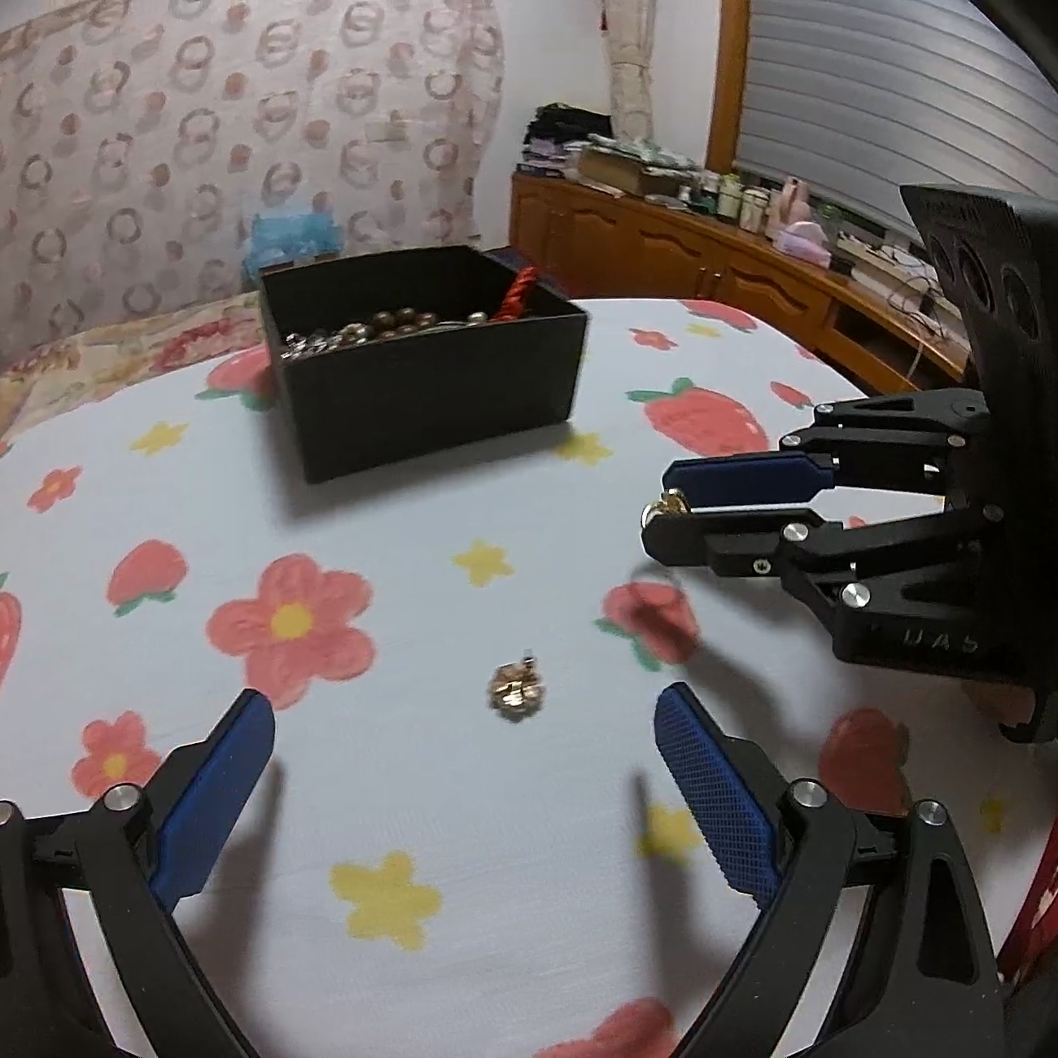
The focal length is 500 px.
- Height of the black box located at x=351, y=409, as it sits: 2 inches
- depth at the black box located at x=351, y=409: 7 inches
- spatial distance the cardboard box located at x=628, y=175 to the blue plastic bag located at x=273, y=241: 52 inches
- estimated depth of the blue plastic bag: 61 inches
